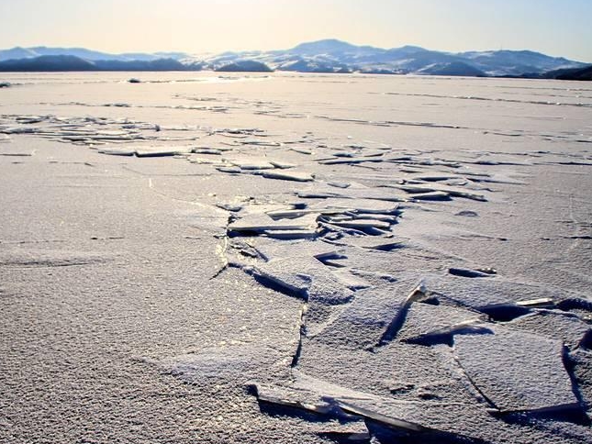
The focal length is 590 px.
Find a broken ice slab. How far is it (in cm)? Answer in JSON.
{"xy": [369, 412], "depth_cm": 249.8}
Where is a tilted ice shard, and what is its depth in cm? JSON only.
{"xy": [517, 371], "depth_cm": 278.1}
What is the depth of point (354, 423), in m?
2.440
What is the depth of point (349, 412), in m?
2.509
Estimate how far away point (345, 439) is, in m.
2.365
